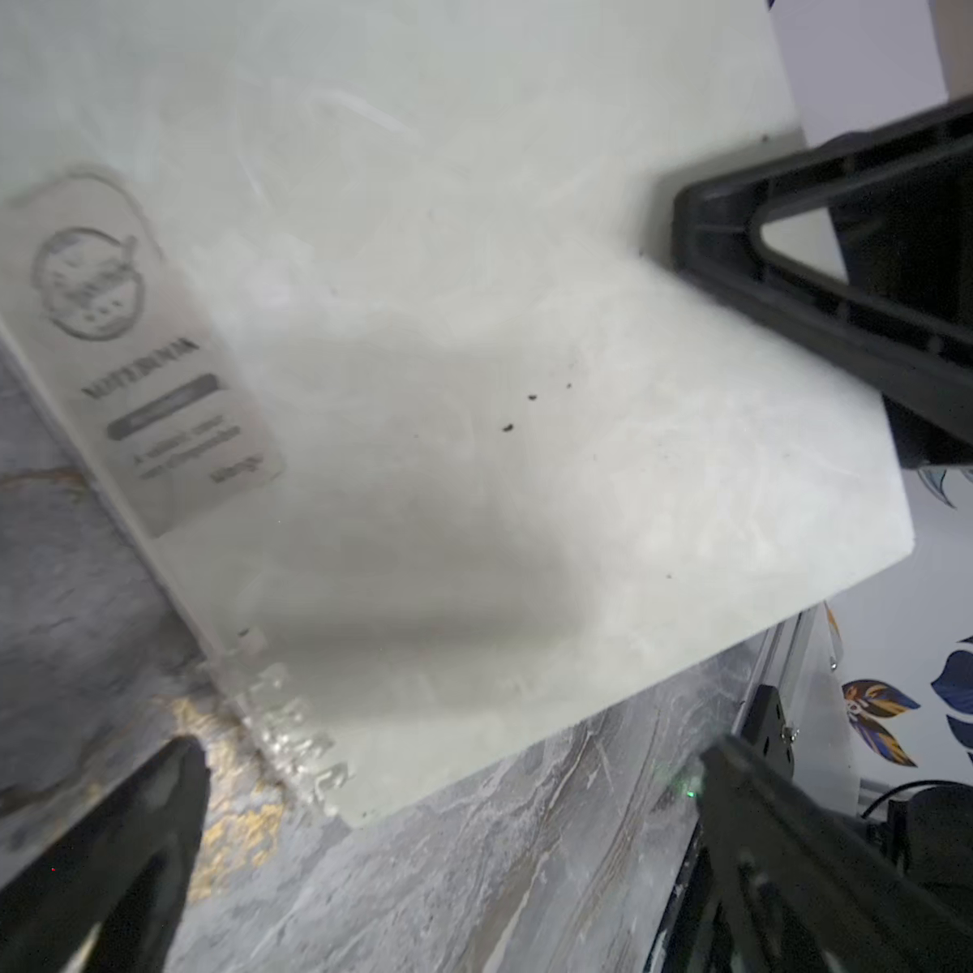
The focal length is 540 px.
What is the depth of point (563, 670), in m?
0.130
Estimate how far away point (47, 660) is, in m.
0.100
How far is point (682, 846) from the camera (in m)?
0.278
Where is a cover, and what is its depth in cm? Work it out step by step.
Location: (452, 379)
Edges: (55, 425), (774, 67)
Apparent size = sqrt((774 - 55)**2 + (425 - 67)**2) = 803 px
Actual size ~ 15.6 cm
Distance from the camera = focal length * actual size / apparent size = 540 * 15.6 / 803 = 10.5 cm
